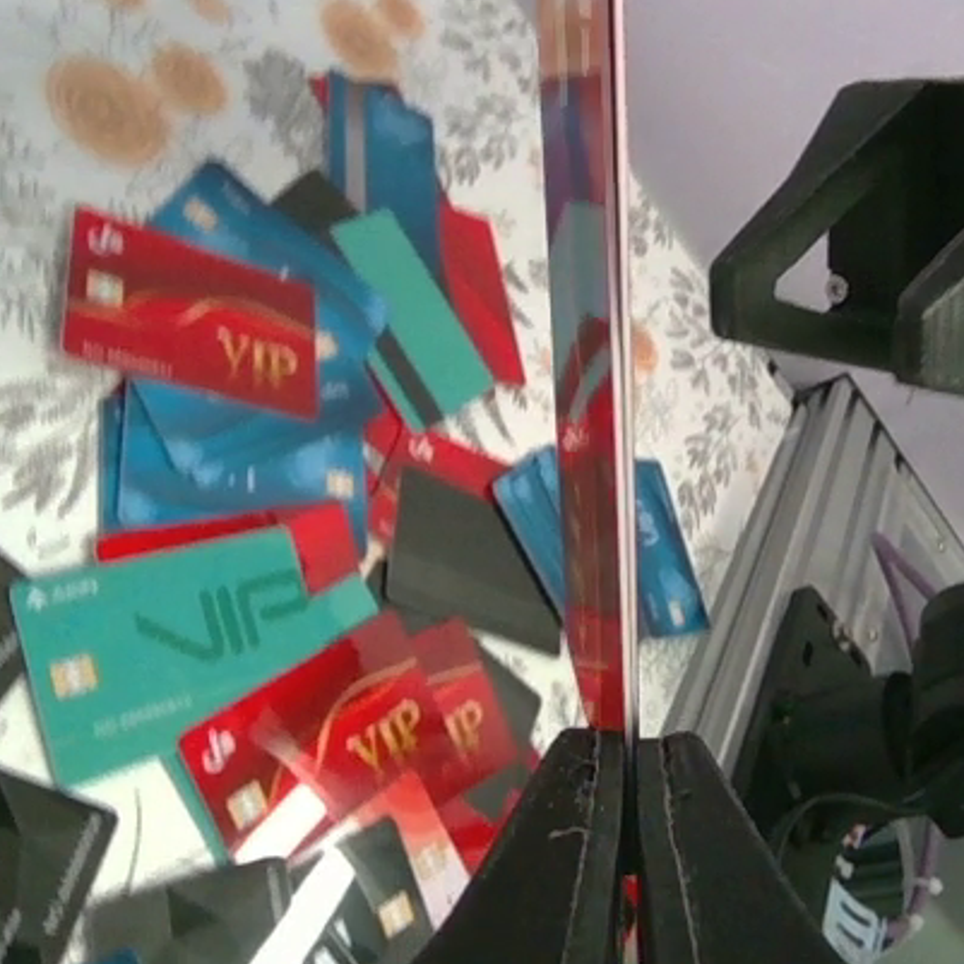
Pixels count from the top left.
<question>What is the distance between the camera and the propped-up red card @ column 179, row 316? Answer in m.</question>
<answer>Approx. 0.330 m.</answer>
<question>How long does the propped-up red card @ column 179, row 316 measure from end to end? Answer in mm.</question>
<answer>Approx. 83 mm.</answer>
